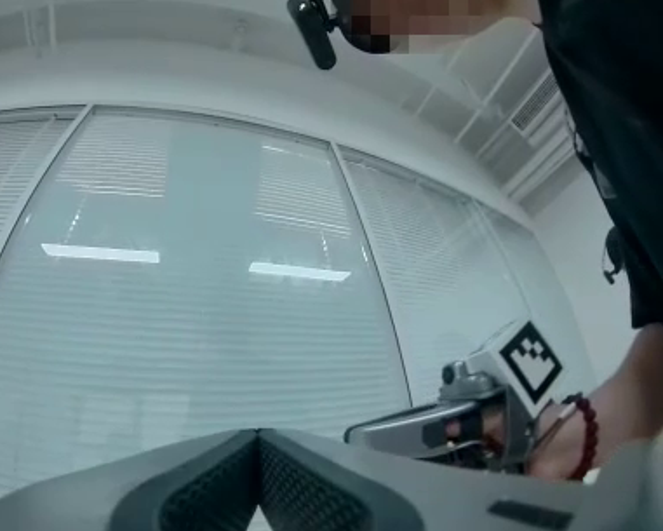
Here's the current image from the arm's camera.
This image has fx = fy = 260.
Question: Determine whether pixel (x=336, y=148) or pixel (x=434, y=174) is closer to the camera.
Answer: pixel (x=336, y=148)

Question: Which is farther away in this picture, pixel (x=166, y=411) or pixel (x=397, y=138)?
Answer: pixel (x=397, y=138)

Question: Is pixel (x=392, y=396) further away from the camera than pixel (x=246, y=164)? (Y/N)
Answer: N

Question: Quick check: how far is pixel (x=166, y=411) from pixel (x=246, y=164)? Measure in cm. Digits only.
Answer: 86.6

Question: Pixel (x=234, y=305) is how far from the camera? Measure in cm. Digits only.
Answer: 60.5

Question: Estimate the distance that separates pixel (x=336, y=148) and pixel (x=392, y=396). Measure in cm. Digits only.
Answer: 108.7

